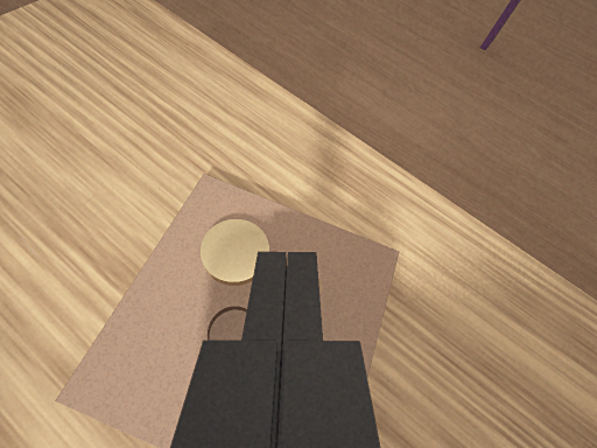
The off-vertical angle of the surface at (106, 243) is 90 degrees.
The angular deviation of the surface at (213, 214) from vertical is 90 degrees.
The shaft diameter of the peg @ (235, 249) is 0.037 m.
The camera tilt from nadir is 28 degrees.
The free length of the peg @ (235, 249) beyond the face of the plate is 0.007 m.
